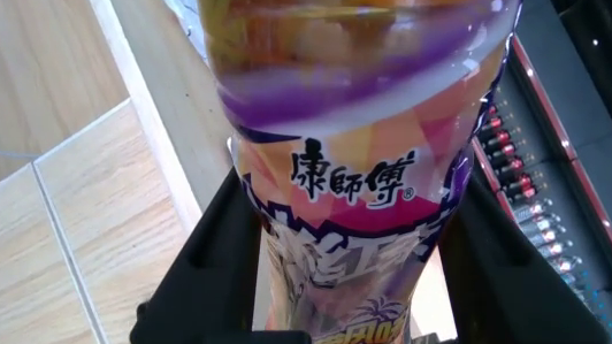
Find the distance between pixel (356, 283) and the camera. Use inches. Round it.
4 inches
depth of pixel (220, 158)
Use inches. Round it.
14 inches
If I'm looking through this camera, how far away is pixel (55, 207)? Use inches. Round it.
14 inches
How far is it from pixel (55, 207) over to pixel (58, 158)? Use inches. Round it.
2 inches
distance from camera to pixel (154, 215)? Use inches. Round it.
12 inches
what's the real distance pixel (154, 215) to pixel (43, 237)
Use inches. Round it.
6 inches
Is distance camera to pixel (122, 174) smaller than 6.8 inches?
No
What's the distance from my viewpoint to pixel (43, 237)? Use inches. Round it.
15 inches
